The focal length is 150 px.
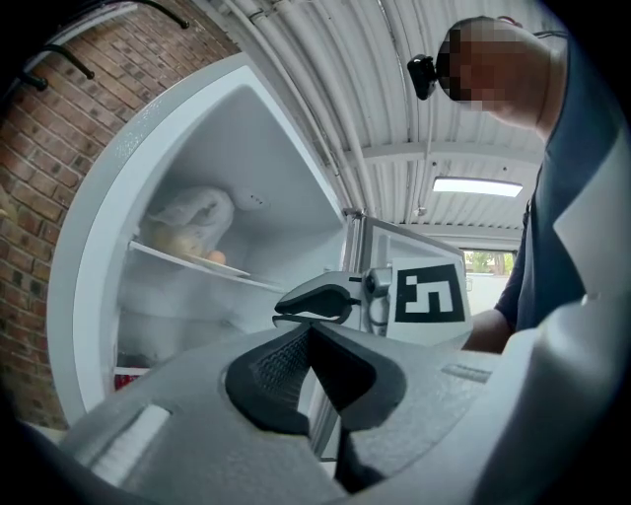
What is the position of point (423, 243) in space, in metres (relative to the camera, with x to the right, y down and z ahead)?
(0.366, -0.028, 0.441)

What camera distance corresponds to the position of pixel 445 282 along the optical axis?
9.3 cm

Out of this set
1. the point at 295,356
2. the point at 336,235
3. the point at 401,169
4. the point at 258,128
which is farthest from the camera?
the point at 401,169

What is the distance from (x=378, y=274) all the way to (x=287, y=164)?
0.806 ft

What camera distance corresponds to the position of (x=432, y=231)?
2707mm

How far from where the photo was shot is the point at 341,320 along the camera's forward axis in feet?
0.468

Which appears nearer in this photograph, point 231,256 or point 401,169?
point 231,256

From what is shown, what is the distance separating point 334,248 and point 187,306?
20.98 inches

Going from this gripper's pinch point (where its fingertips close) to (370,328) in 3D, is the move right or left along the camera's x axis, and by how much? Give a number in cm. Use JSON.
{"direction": "right", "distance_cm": 4.2}

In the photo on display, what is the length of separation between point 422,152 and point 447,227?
2222 millimetres

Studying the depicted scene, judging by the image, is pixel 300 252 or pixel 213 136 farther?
pixel 300 252

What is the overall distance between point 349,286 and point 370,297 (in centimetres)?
3.2

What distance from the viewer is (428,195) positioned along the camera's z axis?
197.5cm

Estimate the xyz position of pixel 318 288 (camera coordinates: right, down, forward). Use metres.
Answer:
(0.004, 0.045, 0.175)

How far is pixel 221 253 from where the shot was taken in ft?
0.948

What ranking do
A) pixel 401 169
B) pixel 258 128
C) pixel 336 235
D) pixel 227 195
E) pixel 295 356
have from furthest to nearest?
pixel 401 169, pixel 336 235, pixel 227 195, pixel 258 128, pixel 295 356

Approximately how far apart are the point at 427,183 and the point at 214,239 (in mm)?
2563

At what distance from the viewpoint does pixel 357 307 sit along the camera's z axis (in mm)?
146

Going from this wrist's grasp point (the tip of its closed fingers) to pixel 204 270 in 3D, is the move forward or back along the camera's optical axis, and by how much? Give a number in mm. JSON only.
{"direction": "forward", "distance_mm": 117}

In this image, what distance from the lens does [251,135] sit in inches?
7.63

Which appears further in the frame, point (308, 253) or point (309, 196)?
point (308, 253)

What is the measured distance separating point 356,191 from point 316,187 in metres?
1.808

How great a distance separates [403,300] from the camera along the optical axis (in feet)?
0.343

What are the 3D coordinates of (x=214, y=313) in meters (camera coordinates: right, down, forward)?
(-0.392, 0.240, 0.488)

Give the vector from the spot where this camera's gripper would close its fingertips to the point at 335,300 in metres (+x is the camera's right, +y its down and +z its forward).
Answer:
(0.017, 0.007, 0.066)

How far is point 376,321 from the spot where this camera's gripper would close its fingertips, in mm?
47

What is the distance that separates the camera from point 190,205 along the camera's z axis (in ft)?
0.882
